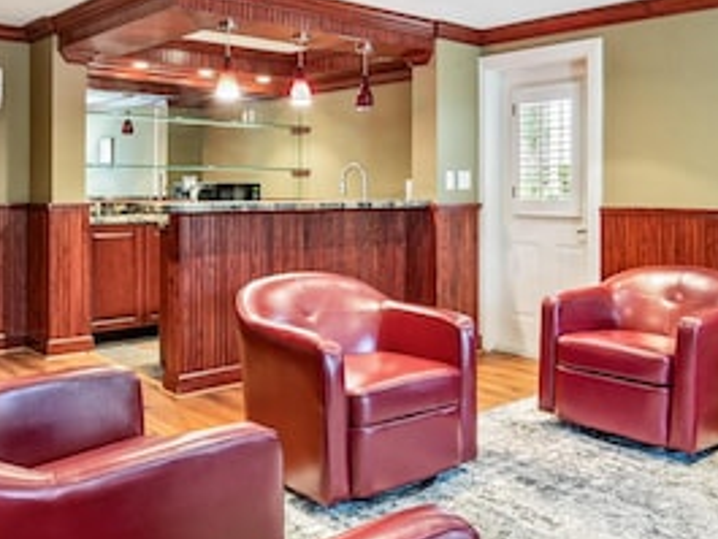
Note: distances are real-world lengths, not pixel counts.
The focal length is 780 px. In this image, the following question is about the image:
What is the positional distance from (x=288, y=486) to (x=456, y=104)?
10.8 feet

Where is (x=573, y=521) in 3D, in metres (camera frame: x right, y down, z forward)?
(0.75, 0.90, 2.92)

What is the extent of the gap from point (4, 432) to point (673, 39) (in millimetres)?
4223

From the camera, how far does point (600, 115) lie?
16.6 ft

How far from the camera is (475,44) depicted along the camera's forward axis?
5612mm

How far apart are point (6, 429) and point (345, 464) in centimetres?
128

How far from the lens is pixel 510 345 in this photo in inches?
228

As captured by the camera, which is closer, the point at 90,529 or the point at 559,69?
the point at 90,529

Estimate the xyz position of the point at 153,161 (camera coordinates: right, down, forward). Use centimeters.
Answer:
(-234, -122, 860)

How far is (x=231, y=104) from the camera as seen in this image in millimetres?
7848

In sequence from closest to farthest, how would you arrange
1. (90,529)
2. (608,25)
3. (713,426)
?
(90,529)
(713,426)
(608,25)

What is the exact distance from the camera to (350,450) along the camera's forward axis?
2.93 meters

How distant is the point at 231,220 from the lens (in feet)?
14.7

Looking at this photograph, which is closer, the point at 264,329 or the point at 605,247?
the point at 264,329

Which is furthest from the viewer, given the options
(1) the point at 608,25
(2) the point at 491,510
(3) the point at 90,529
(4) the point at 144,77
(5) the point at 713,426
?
(4) the point at 144,77

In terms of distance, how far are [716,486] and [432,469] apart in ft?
3.78

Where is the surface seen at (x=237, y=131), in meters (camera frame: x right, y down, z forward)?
(-1.29, -1.44, 8.00)

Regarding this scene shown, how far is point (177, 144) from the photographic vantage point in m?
8.69

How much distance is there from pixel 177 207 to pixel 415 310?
153 centimetres

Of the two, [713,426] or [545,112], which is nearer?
[713,426]

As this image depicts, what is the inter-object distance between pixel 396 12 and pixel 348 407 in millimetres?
3051

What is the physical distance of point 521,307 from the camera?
225 inches

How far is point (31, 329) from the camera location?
5.51m
